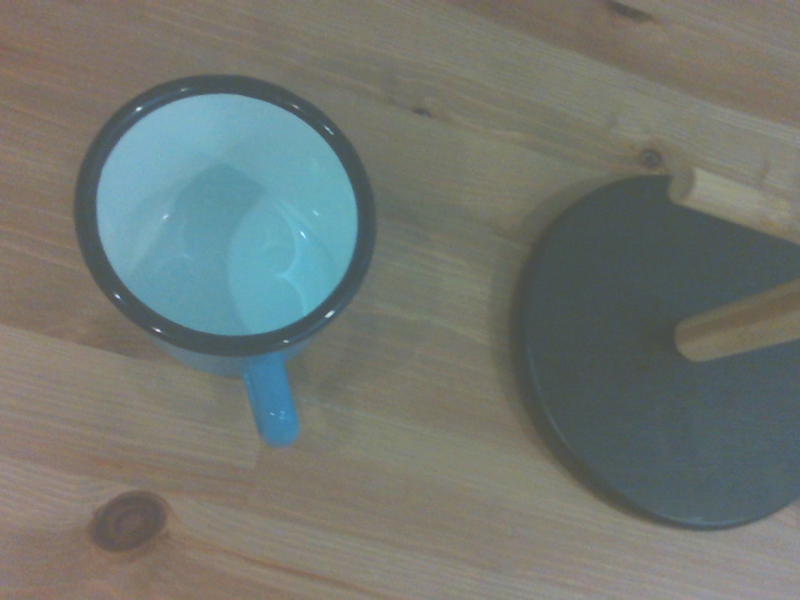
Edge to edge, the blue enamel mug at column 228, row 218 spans 9 cm.
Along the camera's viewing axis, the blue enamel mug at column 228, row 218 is 30 cm out.
